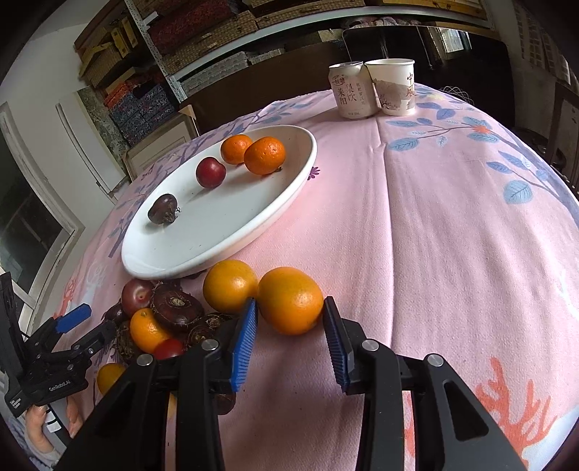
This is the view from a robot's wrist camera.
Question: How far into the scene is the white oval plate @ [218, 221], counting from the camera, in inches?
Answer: 8.6

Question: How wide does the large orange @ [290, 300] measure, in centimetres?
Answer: 3.7

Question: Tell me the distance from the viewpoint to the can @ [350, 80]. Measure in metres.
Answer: 0.242

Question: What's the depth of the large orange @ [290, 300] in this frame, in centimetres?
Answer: 10.6

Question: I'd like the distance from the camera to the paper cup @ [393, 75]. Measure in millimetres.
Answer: 206

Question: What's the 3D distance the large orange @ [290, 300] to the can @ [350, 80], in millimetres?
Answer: 305

